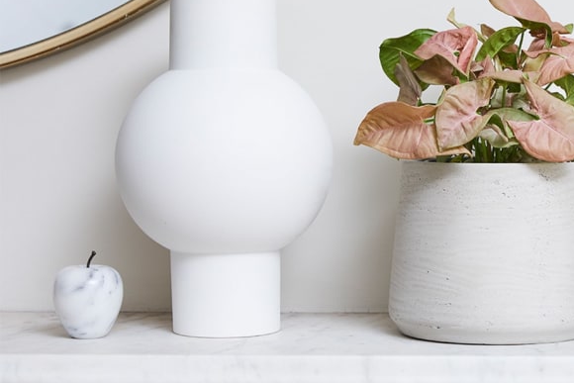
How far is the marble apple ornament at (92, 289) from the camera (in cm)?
246.2
